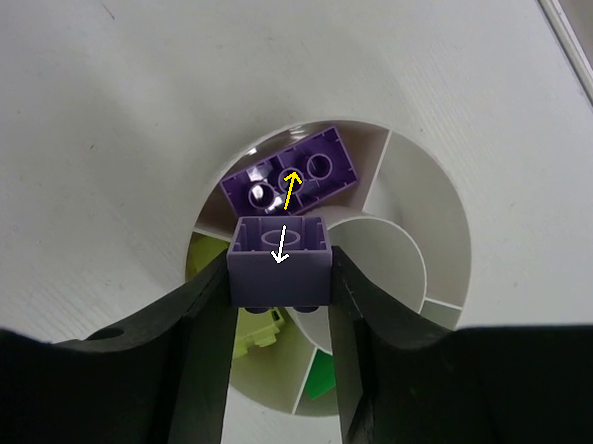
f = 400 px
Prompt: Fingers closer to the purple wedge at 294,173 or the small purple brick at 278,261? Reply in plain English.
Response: Weighing the small purple brick at 278,261 against the purple wedge at 294,173, the one closer to the hand is the small purple brick.

